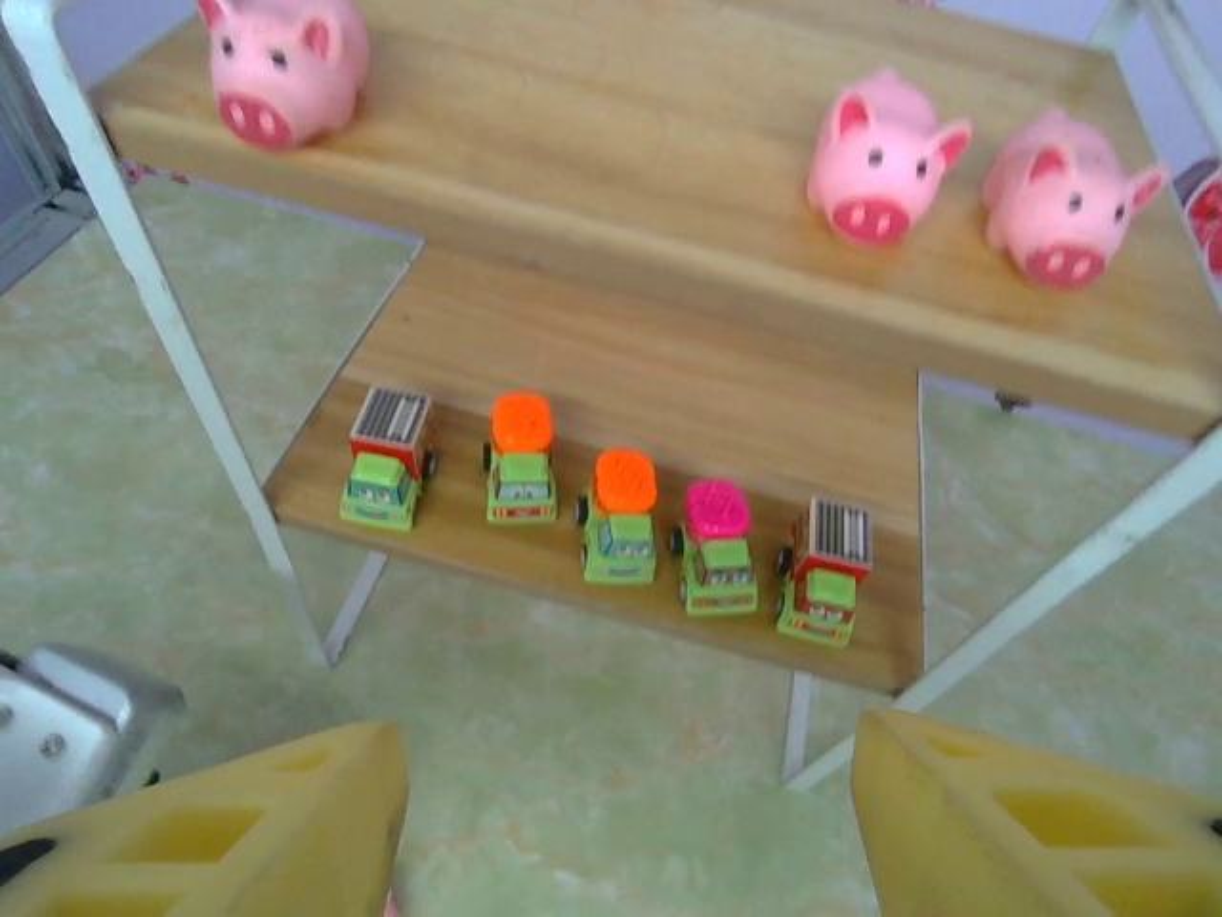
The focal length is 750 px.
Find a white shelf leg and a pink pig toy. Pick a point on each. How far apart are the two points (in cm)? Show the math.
White shelf leg: pixel (1142, 526), depth ≈ 19.4 cm
Pink pig toy: pixel (291, 58), depth ≈ 16.3 cm
Difference in the image plane ≈ 23.7 cm
Depth difference = 19.4 − 16.3 = 3.1 cm
Straight-line distance = √(difference in the image plane² + depth difference²) = √(23.7² + 3.1²) = 23.9 cm
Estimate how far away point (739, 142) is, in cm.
20.7
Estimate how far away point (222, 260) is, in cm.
62.1
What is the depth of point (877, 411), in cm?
39.6
